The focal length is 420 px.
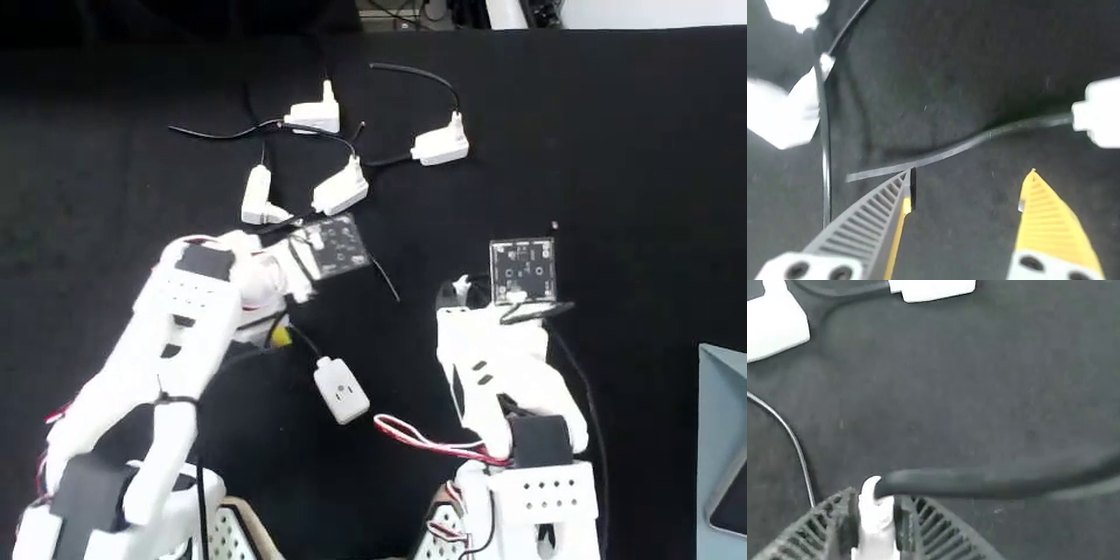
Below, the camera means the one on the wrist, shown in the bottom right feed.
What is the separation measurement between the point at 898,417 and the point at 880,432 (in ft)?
0.045

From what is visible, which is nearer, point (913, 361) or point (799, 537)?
point (799, 537)

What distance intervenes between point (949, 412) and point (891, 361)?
49 mm

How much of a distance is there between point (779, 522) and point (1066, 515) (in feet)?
0.466

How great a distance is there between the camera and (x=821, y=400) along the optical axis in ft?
0.777

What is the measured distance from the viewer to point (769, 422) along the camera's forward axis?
229mm

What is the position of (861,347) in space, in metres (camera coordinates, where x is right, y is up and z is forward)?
(-0.044, 0.045, 0.256)

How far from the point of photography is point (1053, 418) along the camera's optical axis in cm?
23.6

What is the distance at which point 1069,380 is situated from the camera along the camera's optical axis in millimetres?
249

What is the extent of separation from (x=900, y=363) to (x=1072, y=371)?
3.98 inches

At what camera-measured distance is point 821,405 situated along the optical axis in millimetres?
236

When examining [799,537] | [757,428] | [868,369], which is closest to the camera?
[799,537]

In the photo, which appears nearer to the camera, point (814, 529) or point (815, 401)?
point (814, 529)

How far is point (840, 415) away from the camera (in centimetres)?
23.3

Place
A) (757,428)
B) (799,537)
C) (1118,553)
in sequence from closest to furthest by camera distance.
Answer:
1. (799,537)
2. (1118,553)
3. (757,428)

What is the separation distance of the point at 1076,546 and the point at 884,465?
0.334ft

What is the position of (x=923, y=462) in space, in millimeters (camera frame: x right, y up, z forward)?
(-5, -23, 221)

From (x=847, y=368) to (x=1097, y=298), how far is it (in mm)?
167

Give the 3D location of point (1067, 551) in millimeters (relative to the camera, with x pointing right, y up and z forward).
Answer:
(63, -62, 202)

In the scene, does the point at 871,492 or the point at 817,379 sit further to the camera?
the point at 817,379

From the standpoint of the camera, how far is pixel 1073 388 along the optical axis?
0.246m

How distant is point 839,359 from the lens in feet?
0.824

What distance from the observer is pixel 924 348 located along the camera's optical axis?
10.14 inches
